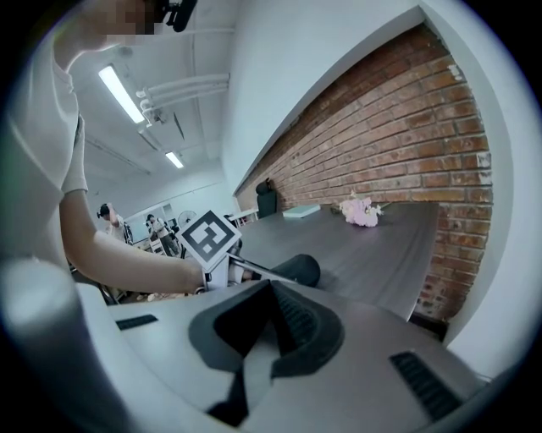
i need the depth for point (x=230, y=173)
Approximately 3396 millimeters.
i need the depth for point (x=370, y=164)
Approximately 515 millimeters.
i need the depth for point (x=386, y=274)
Approximately 176 millimeters.
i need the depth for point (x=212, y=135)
Approximately 3052 millimeters.
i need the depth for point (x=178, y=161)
Approximately 3127 millimeters.
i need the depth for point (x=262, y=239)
Approximately 615 millimeters.
